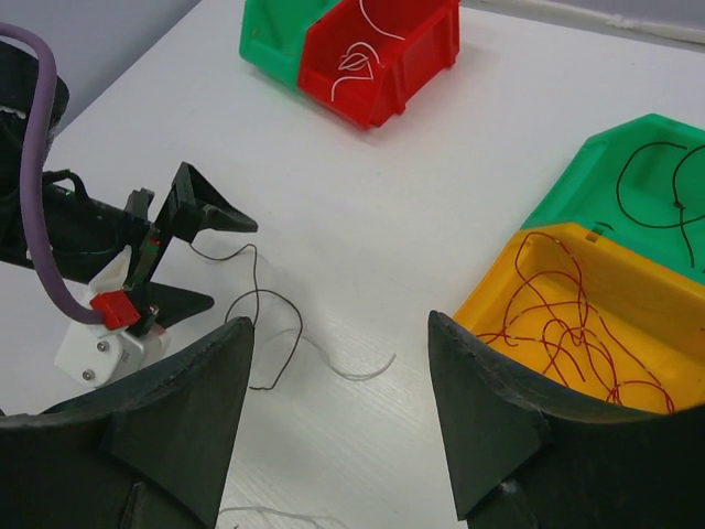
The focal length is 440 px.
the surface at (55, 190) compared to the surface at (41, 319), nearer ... the surface at (55, 190)
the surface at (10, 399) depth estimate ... 434 millimeters
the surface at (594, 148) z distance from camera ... 374 millimeters
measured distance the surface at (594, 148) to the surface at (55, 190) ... 412 millimeters
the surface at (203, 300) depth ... 396 millimeters
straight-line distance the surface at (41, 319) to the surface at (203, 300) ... 222 millimeters
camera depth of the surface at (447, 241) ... 412 millimeters
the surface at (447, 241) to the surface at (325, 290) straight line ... 125 millimeters
